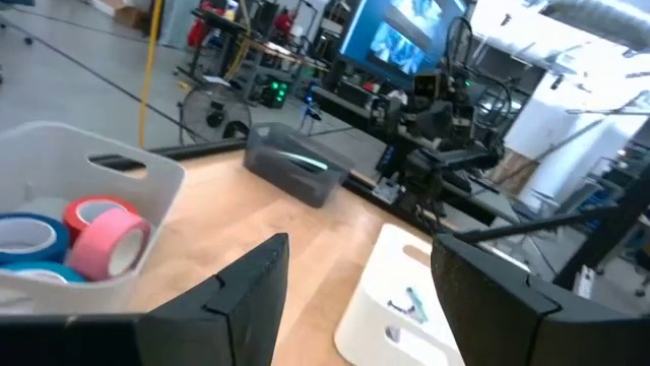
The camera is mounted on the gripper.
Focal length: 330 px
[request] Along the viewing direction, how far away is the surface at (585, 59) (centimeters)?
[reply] 415.6
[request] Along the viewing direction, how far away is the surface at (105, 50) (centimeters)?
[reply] 397.3
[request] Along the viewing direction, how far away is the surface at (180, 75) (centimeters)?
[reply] 441.0
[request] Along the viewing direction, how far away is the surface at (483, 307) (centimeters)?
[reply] 7.6
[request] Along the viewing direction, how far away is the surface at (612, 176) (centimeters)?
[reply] 430.3
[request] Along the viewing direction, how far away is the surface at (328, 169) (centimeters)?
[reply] 63.8
